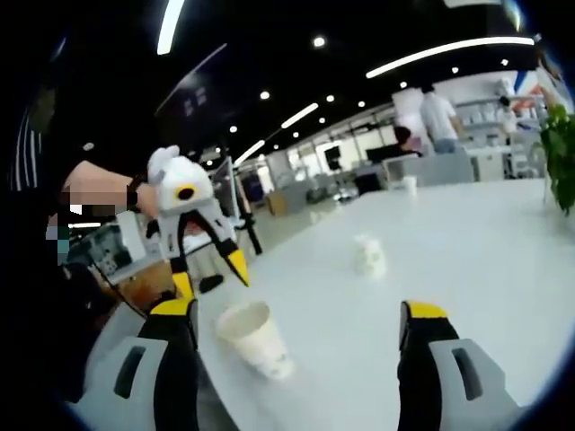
how far away is the small white cup at x=409, y=184 from the camera in this shot
Measure in centimetres. Tell me briefly.
The distance between the lens and the small white cup at x=409, y=184 is 83.8 centimetres.
Distance of the surface at x=185, y=111 from the lens (centimetres)? Tell me briefly.
From where the picture was taken, the surface at x=185, y=111 is about 62.7 centimetres away.
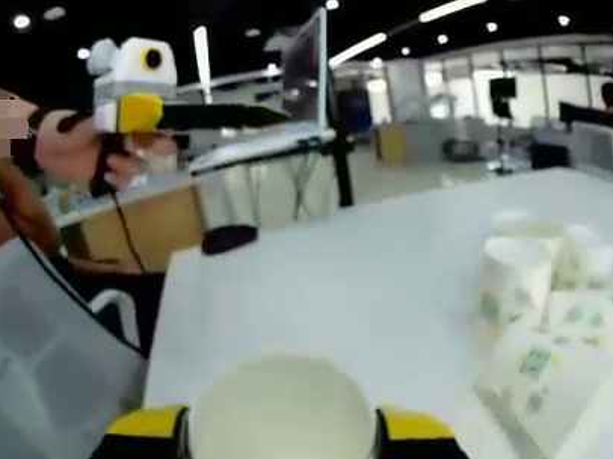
how far away is the upright paper cup at x=283, y=446 from the camera in this shot
Measure in centimetres. Tell me briefly.
The distance between the lens and the upright paper cup at x=283, y=446 is 8.0 centimetres.
Distance of the stand at x=343, y=174 from the lens (centimetres)? Tell me briefly.
From where the picture was taken, the stand at x=343, y=174 is about 75.4 centimetres away.
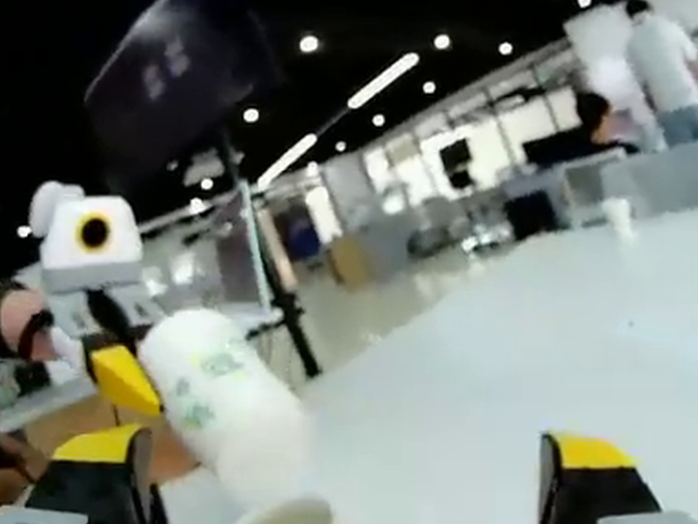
how far away is the surface at x=665, y=226 from the camera in this shot
Measure in centimetres. Tell me briefly.
The distance between the lens and the surface at x=665, y=226 is 71.0 centimetres.
Distance of the stand at x=301, y=339 from the lens (centimetres)? Tell me briefly.
From where the picture was taken, the stand at x=301, y=339 is about 87.0 centimetres away.
